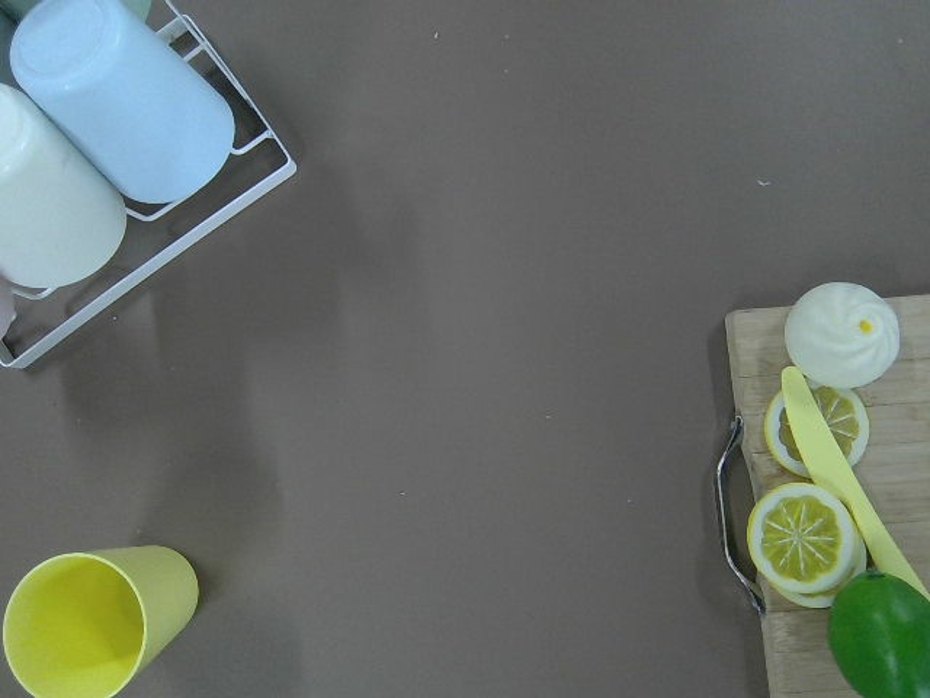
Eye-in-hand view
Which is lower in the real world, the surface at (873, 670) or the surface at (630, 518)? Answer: The surface at (630, 518) is lower.
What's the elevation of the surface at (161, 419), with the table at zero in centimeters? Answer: Its height is 0.0 cm.
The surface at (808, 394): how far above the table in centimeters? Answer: It's 2.2 cm up.
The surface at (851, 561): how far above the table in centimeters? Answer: Its height is 3.0 cm.
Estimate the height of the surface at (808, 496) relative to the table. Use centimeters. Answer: Its height is 3.1 cm.
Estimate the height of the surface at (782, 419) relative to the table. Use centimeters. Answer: Its height is 1.9 cm.
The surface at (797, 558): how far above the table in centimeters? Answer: It's 3.1 cm up.
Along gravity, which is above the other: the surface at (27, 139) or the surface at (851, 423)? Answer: The surface at (27, 139) is higher.
